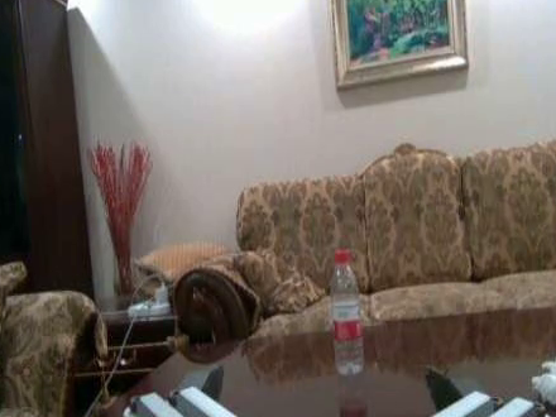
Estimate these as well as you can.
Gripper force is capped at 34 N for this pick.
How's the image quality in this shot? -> soft and grainy, wall overexposed at top
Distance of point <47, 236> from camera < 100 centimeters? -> No.
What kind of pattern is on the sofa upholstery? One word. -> damask
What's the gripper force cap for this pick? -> 34 N
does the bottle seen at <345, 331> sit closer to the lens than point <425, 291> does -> Yes.
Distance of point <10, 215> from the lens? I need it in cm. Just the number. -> 254
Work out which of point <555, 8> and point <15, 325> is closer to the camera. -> point <15, 325>
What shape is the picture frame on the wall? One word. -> rectangular
